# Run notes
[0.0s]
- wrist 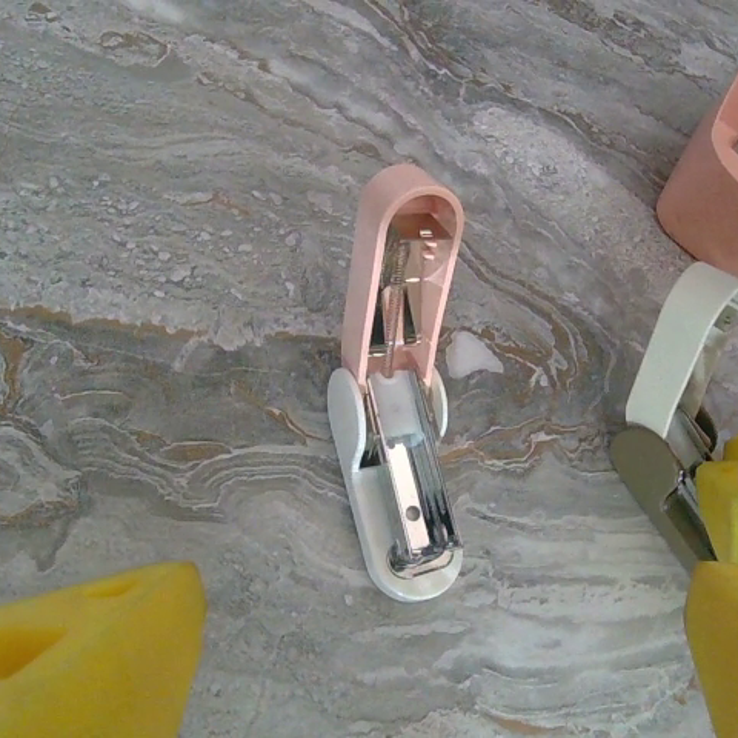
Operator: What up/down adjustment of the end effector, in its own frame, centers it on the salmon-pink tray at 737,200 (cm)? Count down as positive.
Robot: -2.9
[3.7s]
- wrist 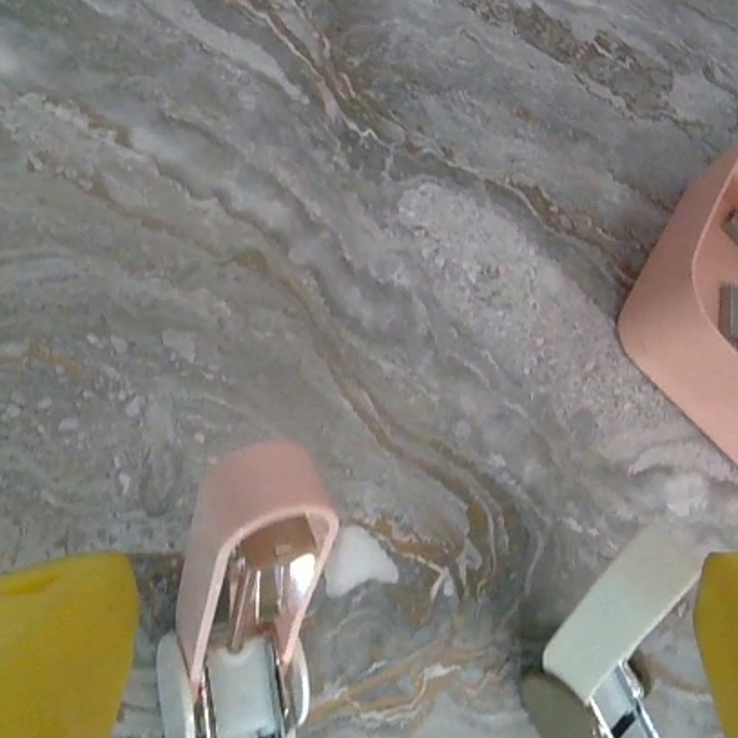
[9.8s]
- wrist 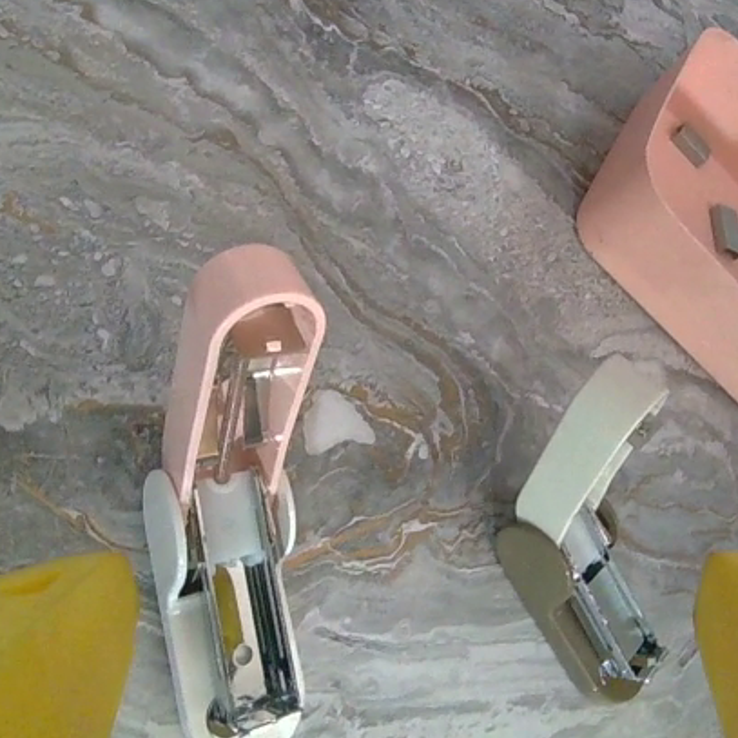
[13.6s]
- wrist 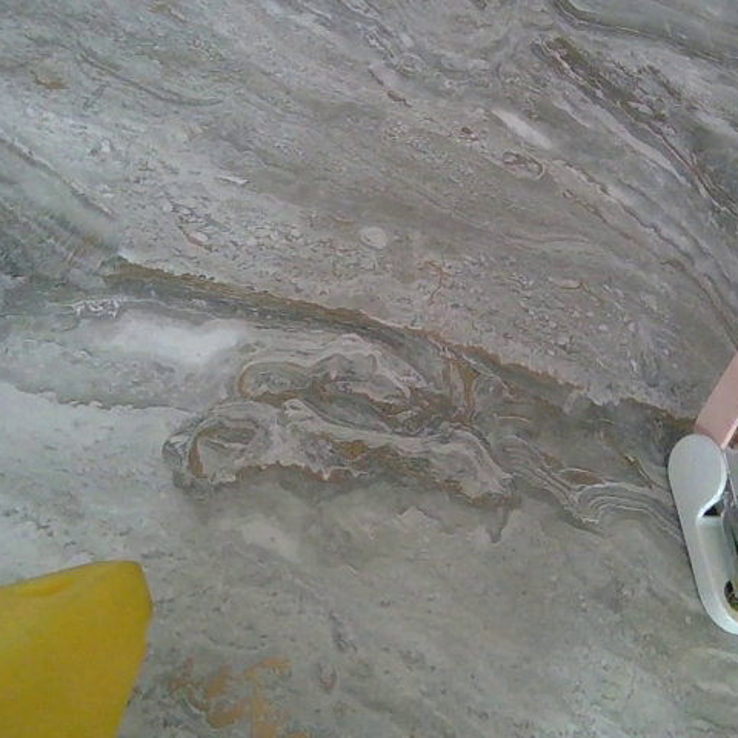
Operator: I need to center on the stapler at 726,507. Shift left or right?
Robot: right
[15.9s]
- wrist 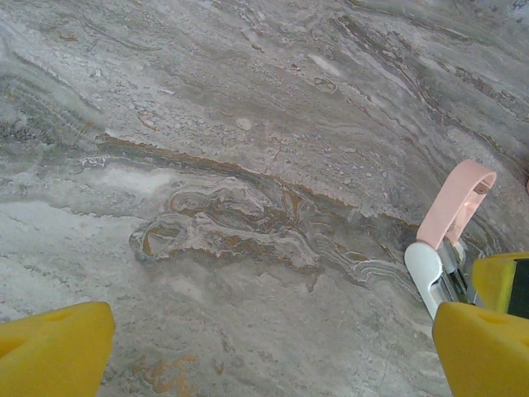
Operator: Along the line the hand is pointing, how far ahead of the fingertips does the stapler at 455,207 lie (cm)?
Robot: 10.1
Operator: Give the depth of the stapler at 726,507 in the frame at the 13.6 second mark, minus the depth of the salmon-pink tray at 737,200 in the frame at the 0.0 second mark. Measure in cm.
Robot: -3.9
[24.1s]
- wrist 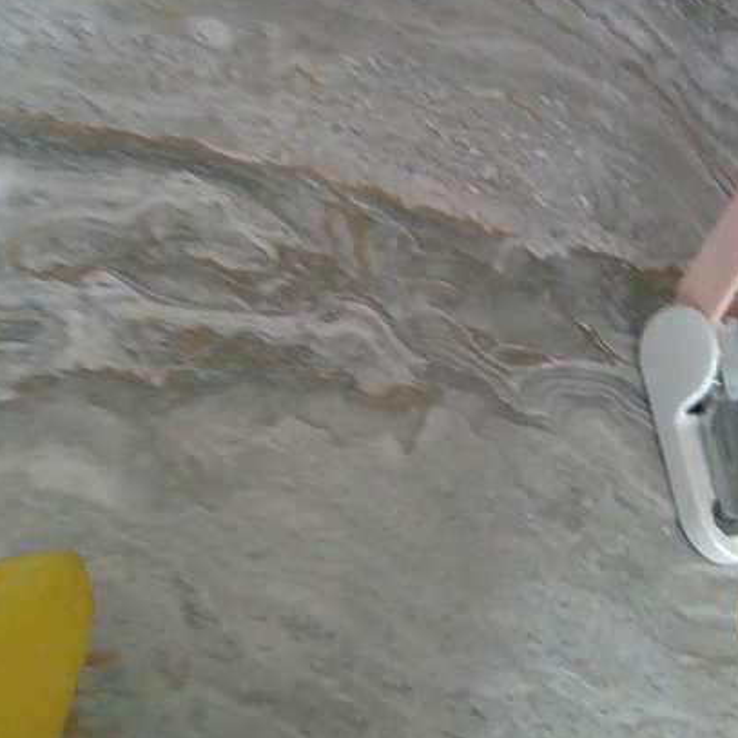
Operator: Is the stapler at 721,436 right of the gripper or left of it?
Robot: right
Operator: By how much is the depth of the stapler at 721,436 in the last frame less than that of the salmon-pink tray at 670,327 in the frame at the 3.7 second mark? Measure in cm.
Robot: 6.2
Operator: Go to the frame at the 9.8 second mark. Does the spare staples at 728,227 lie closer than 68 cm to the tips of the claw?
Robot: Yes.
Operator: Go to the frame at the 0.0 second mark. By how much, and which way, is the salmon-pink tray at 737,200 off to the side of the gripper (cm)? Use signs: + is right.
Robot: 12.0
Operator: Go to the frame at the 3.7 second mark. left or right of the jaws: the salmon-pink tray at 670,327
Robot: right
